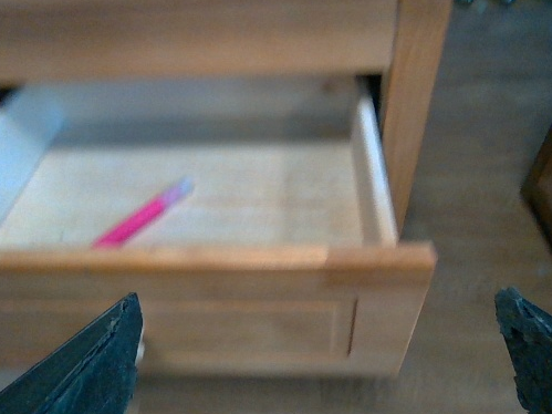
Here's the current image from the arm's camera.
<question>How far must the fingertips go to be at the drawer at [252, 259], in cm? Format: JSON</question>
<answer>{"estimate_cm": 13.7}</answer>
